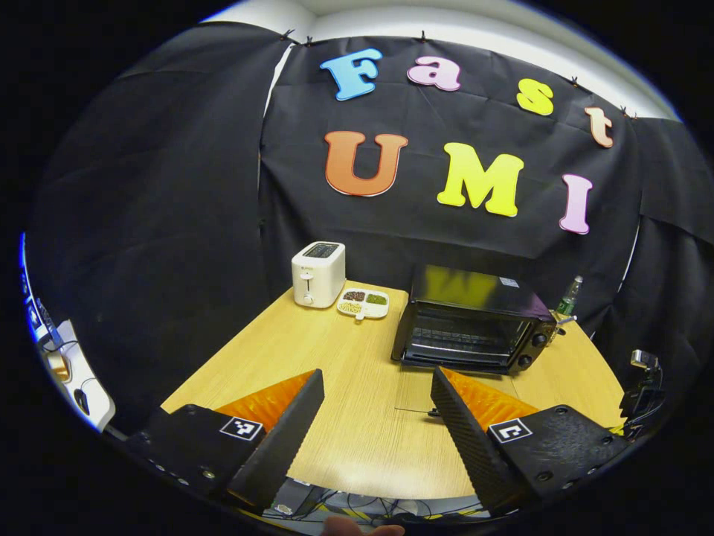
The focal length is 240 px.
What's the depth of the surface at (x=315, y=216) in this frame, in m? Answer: 0.857
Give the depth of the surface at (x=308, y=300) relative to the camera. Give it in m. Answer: 0.634
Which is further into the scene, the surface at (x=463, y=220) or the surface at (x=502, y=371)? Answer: surface at (x=463, y=220)
